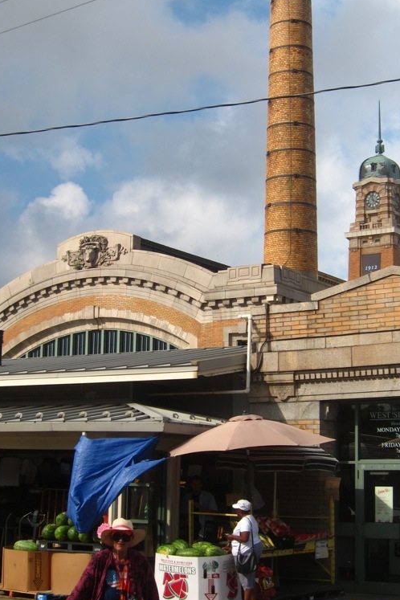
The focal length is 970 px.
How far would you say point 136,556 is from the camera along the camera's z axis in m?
7.37

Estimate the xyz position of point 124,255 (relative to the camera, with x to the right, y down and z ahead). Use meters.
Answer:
(-1.97, -1.16, 25.47)

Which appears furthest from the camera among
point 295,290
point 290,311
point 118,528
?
point 295,290

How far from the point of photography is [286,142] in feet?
124

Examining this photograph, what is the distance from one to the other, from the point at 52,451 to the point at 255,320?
4248mm

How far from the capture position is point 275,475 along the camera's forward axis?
51.9 ft

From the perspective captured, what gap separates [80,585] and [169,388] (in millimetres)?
10030

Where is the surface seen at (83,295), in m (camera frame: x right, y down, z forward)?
(-3.08, -0.13, 25.76)

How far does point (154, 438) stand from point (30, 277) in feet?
45.0

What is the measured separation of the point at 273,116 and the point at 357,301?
23282 mm

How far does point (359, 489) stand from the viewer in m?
15.8

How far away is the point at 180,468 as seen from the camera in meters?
15.7

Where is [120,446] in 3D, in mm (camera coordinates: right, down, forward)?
(-1133, 2094, 13922)

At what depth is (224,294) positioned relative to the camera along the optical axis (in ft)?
77.6

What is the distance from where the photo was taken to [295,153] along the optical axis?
37707 millimetres

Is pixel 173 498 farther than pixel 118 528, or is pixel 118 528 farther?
pixel 173 498

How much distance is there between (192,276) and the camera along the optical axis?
956 inches

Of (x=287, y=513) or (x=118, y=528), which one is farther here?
(x=287, y=513)

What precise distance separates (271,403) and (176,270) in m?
8.42

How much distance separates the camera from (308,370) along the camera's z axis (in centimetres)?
1627

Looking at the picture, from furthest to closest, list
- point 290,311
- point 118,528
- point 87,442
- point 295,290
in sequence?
1. point 295,290
2. point 290,311
3. point 87,442
4. point 118,528

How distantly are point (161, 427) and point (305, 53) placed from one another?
27907 mm

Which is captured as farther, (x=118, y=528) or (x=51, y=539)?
(x=51, y=539)
